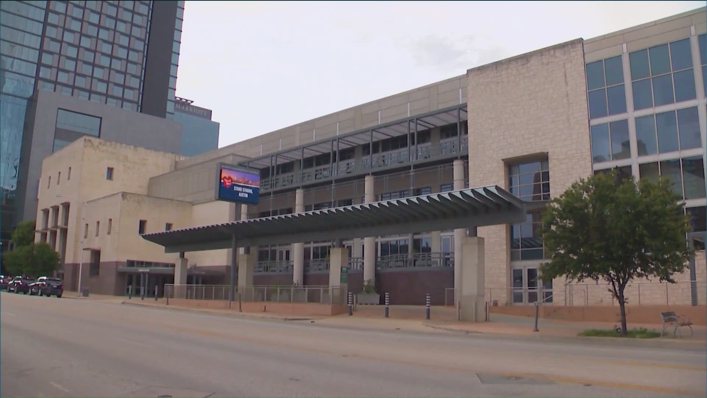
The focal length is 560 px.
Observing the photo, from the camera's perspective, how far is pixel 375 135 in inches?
1909

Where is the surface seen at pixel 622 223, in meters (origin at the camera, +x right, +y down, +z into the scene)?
(9.72, 0.88, 20.30)

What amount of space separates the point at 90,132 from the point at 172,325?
11.0 m

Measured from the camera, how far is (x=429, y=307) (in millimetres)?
30172

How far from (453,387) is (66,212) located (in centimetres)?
6169

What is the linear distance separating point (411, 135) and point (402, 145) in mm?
1249

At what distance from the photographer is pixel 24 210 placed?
1501cm

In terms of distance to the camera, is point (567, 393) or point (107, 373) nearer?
point (567, 393)

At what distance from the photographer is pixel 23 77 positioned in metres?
6.34

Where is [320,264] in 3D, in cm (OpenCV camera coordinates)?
(-295, 591, 5081)

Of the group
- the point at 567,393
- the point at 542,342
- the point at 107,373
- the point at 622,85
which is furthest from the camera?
the point at 622,85

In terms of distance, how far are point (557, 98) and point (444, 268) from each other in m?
14.0

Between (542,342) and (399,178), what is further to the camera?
(399,178)

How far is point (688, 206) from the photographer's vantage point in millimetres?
31562

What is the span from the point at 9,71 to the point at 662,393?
9882mm

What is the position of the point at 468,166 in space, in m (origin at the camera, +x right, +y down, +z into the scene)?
(8.38, -2.39, 40.78)

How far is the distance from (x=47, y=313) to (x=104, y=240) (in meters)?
41.5

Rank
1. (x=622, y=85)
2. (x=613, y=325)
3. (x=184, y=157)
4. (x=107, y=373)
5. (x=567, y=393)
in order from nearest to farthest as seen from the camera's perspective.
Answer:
(x=567, y=393)
(x=107, y=373)
(x=613, y=325)
(x=622, y=85)
(x=184, y=157)

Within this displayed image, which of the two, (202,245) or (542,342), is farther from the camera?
(202,245)

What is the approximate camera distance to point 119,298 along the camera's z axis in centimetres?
5412

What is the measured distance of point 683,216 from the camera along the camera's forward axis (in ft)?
68.4

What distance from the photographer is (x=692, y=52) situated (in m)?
32.0

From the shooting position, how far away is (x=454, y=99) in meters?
44.8
